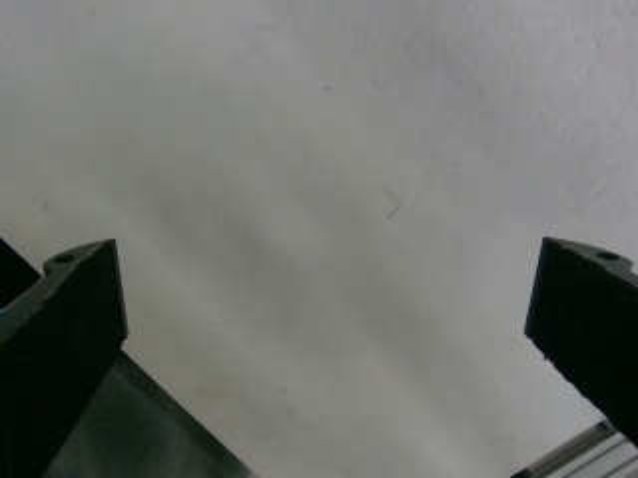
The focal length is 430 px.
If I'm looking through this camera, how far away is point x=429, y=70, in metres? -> Point x=429, y=70 sits about 0.123 m away.
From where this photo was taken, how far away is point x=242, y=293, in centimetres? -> Maybe 13.4 cm.
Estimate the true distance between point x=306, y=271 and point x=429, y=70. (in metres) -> My estimate is 0.067 m.
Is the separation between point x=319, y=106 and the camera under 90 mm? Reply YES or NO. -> NO
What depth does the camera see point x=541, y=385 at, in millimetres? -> Roughly 148 mm from the viewpoint.
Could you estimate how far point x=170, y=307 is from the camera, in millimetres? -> 133 mm.
